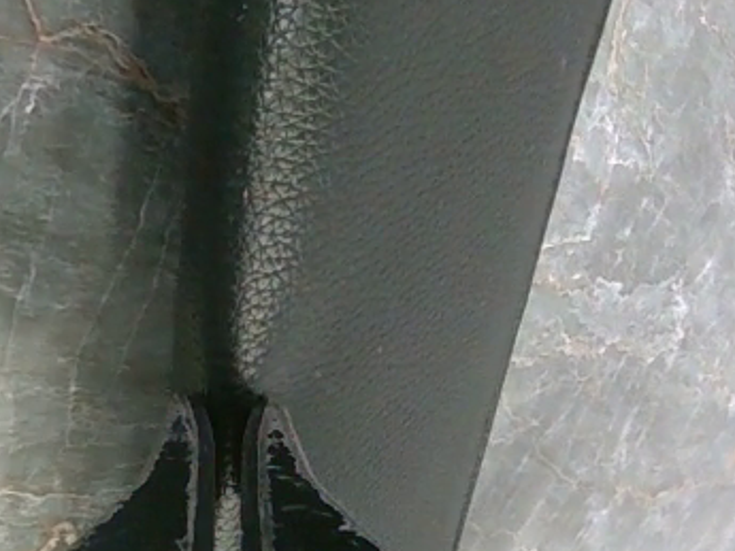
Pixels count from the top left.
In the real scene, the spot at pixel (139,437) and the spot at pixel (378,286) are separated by 5.9 cm, point to point.
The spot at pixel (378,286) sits 17.1 cm from the camera.
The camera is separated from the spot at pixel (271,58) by 13.4 cm.
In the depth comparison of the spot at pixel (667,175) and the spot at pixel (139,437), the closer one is the spot at pixel (139,437).
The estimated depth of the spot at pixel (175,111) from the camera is 16.1 cm.
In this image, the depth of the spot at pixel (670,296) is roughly 36.0 cm.
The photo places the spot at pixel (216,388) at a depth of 14.7 cm.
